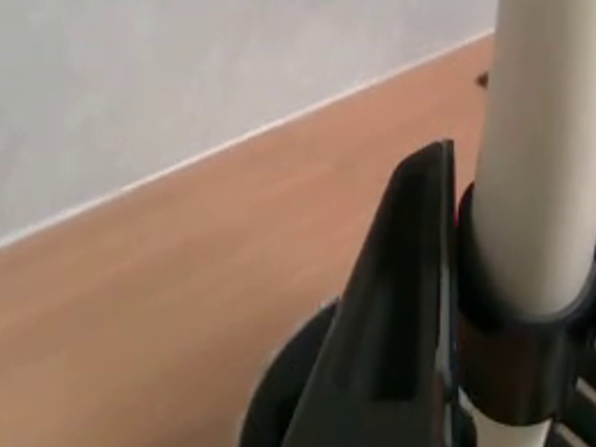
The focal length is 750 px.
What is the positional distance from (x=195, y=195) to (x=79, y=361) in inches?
7.03

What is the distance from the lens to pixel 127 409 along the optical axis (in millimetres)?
469

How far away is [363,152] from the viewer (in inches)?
26.23

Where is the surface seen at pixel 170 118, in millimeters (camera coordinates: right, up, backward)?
(-102, 88, -665)

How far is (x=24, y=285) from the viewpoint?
1.893 feet

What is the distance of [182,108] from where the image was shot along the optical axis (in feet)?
2.182

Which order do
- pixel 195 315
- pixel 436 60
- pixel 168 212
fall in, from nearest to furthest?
pixel 195 315 → pixel 168 212 → pixel 436 60

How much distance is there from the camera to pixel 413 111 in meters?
0.685

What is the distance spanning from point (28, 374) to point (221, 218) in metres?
0.177

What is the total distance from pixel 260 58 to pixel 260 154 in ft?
0.273

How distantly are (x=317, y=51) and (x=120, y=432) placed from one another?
1.229 feet

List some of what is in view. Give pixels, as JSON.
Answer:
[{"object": "cream handle", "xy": [560, 63]}]

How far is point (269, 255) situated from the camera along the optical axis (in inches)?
22.28

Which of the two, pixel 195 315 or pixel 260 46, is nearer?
pixel 195 315

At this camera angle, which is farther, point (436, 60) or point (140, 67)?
point (436, 60)

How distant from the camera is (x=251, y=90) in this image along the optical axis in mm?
681

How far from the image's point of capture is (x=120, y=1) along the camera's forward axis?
23.66 inches

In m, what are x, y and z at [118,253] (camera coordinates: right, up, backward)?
(-0.127, -0.022, -0.593)
